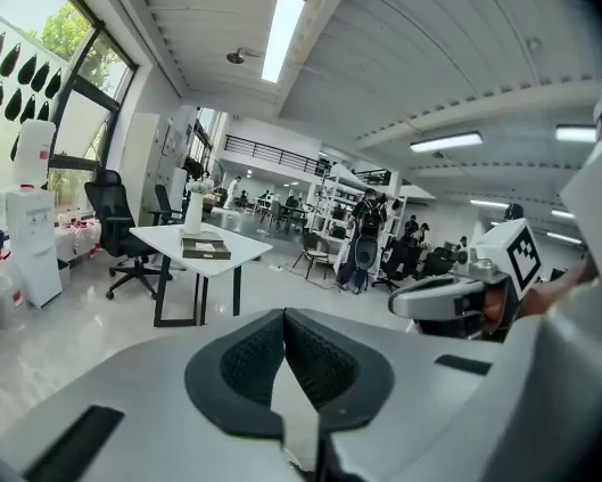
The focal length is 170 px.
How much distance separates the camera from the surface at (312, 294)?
237.0 centimetres
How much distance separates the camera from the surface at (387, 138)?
272.3 centimetres
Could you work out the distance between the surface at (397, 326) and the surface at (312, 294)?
125.6 centimetres
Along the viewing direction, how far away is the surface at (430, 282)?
19.2 centimetres
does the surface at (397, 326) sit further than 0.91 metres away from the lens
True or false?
true
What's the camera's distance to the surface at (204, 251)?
73.7 centimetres
